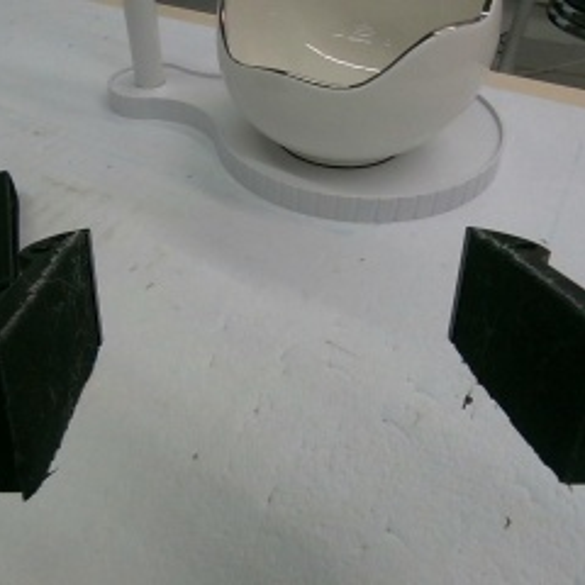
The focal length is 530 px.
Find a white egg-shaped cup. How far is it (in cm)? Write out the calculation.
Pixel: (342, 91)
Edges: (227, 82), (478, 82)
Size in pixels = 478 - 227 = 251 px
Real size ~ 11.5 cm
Depth = focal length * real size / size in pixels = 530 * 11.5 / 251 = 24.3 cm
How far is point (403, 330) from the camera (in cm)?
21.9
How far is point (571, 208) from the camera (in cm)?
27.2
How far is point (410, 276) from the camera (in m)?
0.24
